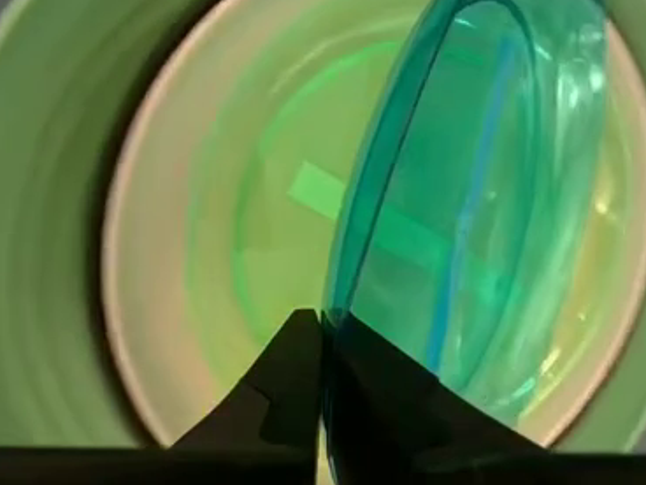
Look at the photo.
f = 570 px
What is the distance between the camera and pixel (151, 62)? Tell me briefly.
The distance from the camera to pixel (151, 62) is 15.5 centimeters.

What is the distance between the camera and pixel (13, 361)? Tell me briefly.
The distance from the camera to pixel (13, 361) is 15.2 centimeters.

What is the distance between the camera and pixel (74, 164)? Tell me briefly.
The distance from the camera to pixel (74, 164) is 15.5 centimeters.

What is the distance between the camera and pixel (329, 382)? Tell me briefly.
The distance from the camera to pixel (329, 382) is 8.9 centimeters.

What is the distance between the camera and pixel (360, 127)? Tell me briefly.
The distance from the camera to pixel (360, 127) is 18.5 centimeters.

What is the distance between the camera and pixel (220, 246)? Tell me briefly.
The distance from the camera to pixel (220, 246) is 17.4 centimeters.

